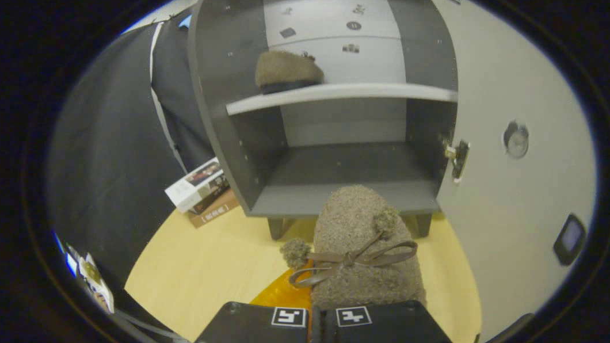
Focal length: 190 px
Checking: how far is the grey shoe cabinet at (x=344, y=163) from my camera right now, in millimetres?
Approx. 410 mm

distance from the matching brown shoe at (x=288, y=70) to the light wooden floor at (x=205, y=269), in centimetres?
Approx. 49.3 cm

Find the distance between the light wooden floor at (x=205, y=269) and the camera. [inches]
Approx. 13.0 in

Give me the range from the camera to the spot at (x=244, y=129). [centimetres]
Approx. 31.8 cm

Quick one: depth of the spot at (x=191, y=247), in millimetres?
Approx. 404 mm

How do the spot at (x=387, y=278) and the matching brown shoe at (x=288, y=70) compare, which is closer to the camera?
The spot at (x=387, y=278)

